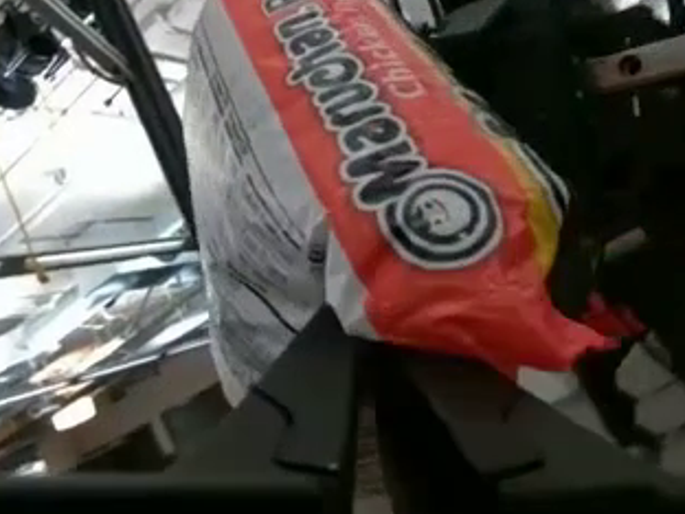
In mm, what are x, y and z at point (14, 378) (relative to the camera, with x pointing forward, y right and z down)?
(4616, -2188, 810)

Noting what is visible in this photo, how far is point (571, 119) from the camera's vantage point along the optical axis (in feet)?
0.654

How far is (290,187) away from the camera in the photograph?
0.107 meters

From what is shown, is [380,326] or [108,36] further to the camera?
[108,36]

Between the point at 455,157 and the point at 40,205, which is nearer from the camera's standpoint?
the point at 455,157

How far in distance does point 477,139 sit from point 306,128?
0.087 ft

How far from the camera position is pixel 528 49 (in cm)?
19.8

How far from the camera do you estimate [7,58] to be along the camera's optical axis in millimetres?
2678

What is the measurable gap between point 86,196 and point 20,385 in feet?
4.850

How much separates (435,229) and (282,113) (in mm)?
38

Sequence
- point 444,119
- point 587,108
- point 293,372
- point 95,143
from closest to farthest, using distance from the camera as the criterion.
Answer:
point 293,372
point 444,119
point 587,108
point 95,143

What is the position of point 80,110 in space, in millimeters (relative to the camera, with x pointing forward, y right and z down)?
(3397, -1308, -725)

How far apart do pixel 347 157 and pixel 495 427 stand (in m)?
0.048

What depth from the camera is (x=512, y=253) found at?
90mm

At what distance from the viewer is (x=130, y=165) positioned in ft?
13.178

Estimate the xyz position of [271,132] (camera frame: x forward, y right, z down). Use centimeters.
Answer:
(11.5, -1.2, -2.0)

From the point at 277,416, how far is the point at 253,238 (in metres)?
0.052

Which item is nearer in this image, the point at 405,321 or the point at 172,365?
the point at 405,321

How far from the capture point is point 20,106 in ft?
9.415

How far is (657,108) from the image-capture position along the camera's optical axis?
20.4cm

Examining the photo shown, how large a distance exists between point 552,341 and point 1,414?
5.191 metres

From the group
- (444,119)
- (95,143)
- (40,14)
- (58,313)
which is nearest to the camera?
(444,119)

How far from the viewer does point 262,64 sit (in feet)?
0.410
